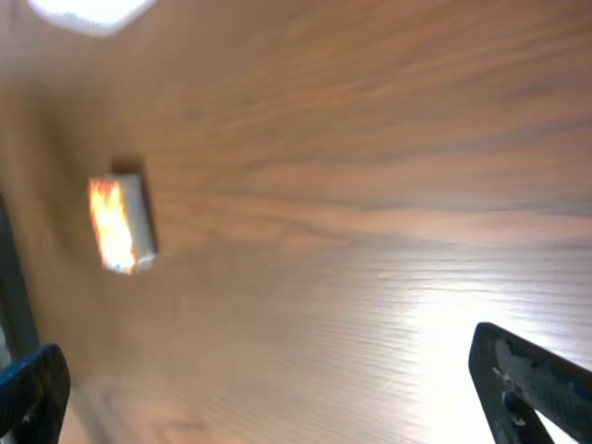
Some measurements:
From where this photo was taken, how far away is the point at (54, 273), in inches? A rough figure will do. 19 in
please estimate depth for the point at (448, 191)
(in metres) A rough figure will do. 0.20 m
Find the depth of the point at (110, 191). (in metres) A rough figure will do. 0.32 m
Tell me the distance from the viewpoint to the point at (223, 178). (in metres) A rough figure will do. 0.28 m
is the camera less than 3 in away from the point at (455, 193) No
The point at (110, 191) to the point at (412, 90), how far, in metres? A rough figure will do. 0.24 m
